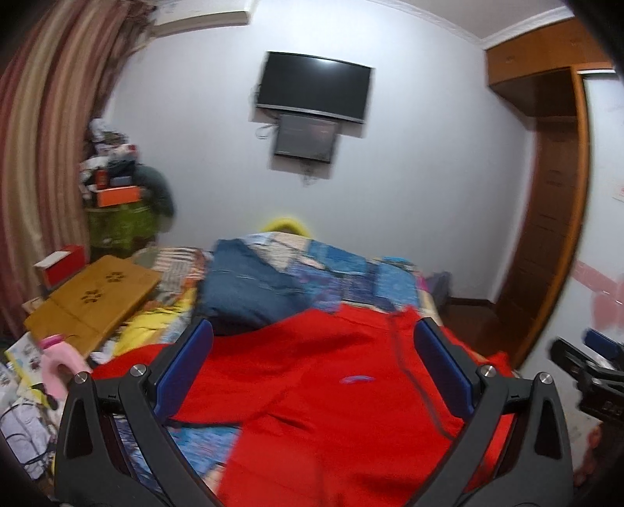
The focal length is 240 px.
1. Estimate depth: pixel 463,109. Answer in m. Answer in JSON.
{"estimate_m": 1.37}
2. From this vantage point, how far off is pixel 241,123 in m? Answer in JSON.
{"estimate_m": 1.37}
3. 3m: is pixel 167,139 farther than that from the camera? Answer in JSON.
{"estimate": false}
